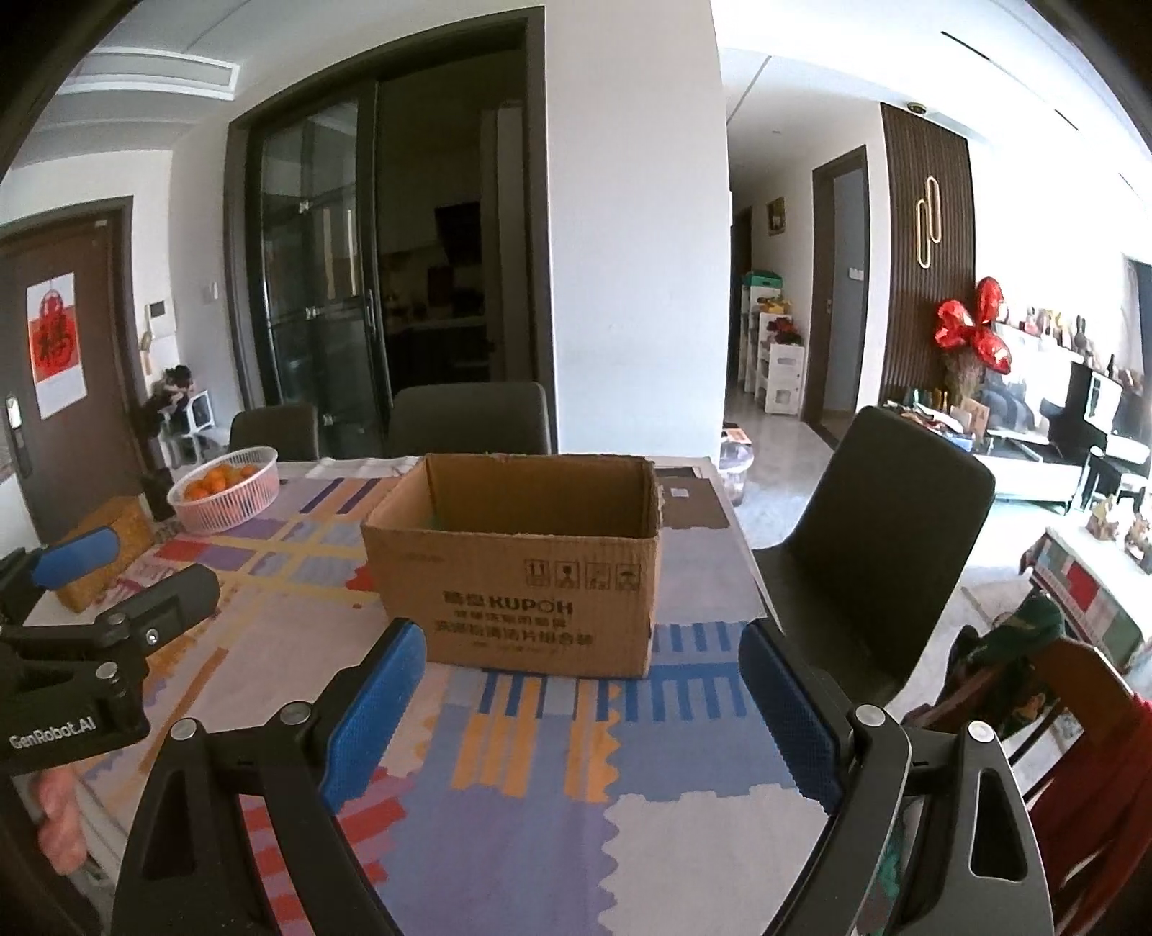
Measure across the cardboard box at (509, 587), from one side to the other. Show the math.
Real size: about 20.2 cm
Opposite edges: (508, 669), (512, 456)
Size in pixels = sqrt((512 - 508)^2 + (669 - 456)^2) = 213 px
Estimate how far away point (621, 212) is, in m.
1.221
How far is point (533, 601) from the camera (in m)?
0.326
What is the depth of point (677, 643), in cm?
40.1
